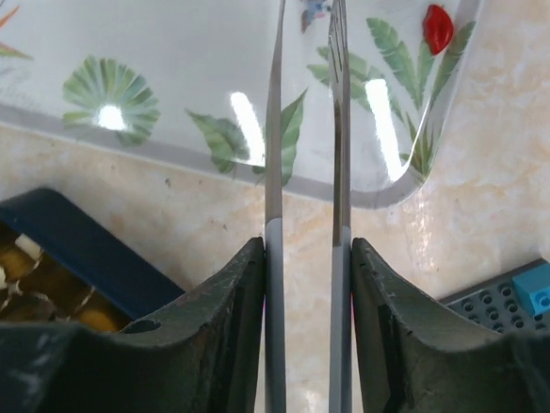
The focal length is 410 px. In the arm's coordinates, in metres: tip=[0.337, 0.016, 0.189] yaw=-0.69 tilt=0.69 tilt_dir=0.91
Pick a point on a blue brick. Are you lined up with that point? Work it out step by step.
Blue brick: pixel (544, 286)
Where the gripper would land if lowered straight down: (319, 177)
Offset right in the image ≈ 0.167 m
Offset up in the image ≈ -0.076 m
Image right, in the arm's axes = (cos(yaw), sin(yaw)) = (cos(-0.69), sin(-0.69)) = (0.771, -0.637)
Image up, in the arm's axes = (-sin(yaw), cos(yaw)) = (0.637, 0.771)
Move = offset right × image right + offset up × image up = 0.167 × (0.771, -0.637) + (-0.076) × (0.637, 0.771) = (0.080, -0.165) m
Goal = tip + move = (0.337, 0.016) + (0.080, -0.165) = (0.417, -0.149) m
Distance to move = √(0.080² + (-0.165)²) = 0.183 m
Lined up (within 0.02 m)? 0.183 ≥ 0.02, so no
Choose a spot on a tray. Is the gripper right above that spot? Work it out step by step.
Tray: pixel (72, 54)
Where the gripper would land if lowered straight down: (319, 177)
Offset right in the image ≈ -0.178 m
Offset up in the image ≈ 0.089 m
Image right, in the arm's axes = (cos(yaw), sin(yaw)) = (cos(-0.69), sin(-0.69)) = (0.771, -0.637)
Image up, in the arm's axes = (-sin(yaw), cos(yaw)) = (0.637, 0.771)
Move = offset right × image right + offset up × image up = -0.178 × (0.771, -0.637) + 0.089 × (0.637, 0.771) = (-0.081, 0.182) m
Goal = tip + move = (0.337, 0.016) + (-0.081, 0.182) = (0.256, 0.198) m
Distance to move = √((-0.081)² + 0.182²) = 0.199 m
Lined up (within 0.02 m)? 0.199 ≥ 0.02, so no
